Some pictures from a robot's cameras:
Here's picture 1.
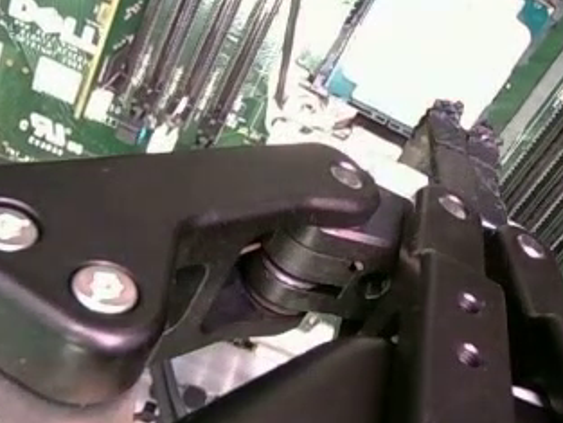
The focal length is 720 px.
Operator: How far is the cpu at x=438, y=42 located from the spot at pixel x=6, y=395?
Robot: 15cm.
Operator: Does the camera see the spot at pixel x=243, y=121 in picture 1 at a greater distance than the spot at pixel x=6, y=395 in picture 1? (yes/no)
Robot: Yes.
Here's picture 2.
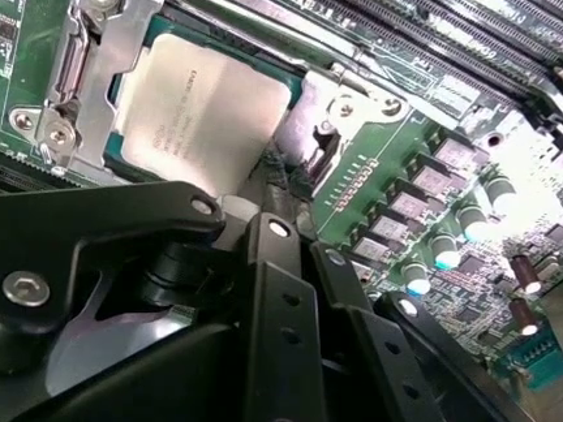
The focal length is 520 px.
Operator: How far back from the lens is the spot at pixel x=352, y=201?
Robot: 17cm.
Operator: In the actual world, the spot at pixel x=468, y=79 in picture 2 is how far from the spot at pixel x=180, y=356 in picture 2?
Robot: 10cm.
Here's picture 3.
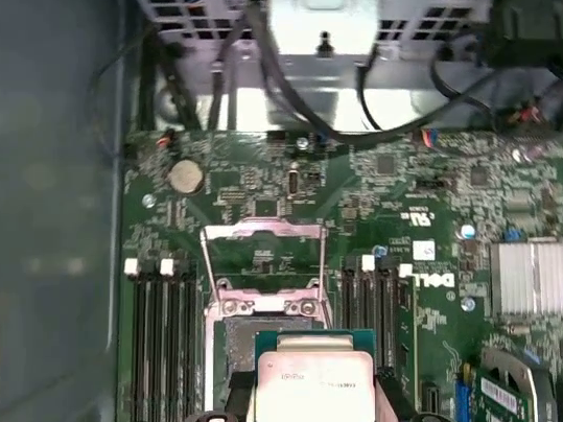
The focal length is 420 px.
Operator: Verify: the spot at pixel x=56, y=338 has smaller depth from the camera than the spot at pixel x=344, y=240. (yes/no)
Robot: Yes.
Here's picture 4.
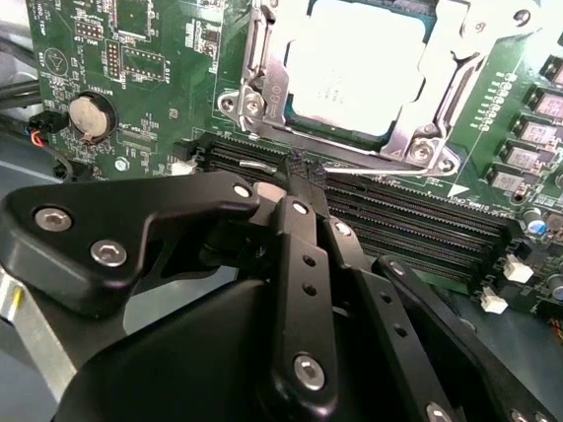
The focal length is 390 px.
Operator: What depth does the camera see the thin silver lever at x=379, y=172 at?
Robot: 17cm.
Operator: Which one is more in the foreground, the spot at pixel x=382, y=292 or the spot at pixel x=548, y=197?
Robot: The spot at pixel x=382, y=292.
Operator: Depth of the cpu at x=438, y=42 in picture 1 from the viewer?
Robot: 19cm.
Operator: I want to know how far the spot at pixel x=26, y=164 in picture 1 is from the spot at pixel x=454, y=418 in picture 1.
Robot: 5cm.
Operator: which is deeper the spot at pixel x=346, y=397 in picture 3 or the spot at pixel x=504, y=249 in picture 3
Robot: The spot at pixel x=504, y=249 in picture 3.
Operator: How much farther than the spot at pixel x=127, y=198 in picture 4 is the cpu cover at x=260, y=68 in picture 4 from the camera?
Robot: 7cm.
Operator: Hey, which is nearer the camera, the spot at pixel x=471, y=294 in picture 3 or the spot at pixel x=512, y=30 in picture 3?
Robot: The spot at pixel x=512, y=30 in picture 3.
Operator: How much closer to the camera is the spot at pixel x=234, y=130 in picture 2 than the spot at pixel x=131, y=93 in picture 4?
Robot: 3cm.
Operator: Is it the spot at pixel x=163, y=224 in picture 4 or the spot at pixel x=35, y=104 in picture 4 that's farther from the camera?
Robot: The spot at pixel x=35, y=104 in picture 4.
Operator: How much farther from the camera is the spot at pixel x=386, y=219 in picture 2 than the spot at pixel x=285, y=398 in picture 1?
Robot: 9cm.
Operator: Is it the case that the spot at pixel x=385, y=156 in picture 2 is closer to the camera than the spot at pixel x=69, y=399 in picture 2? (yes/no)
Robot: No.
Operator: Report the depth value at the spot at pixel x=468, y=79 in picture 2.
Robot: 14cm.
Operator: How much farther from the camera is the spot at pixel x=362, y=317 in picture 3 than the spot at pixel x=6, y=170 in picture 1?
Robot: 16cm.
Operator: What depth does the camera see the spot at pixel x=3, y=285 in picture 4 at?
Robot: 7cm.
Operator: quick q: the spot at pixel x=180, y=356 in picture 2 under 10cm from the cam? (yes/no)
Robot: Yes.
